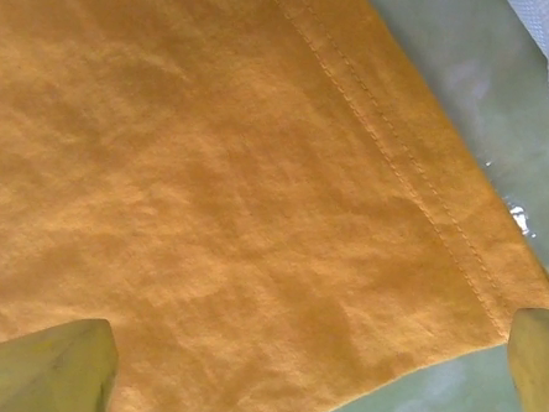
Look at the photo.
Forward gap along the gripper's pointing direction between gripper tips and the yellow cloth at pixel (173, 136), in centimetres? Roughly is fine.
roughly 7 cm
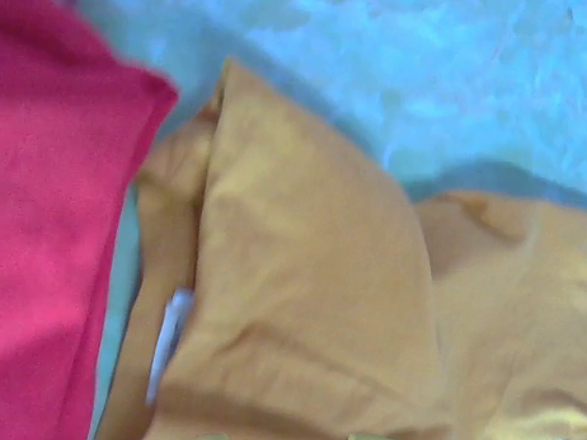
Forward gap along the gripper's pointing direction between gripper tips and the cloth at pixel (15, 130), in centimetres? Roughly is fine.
roughly 4 cm
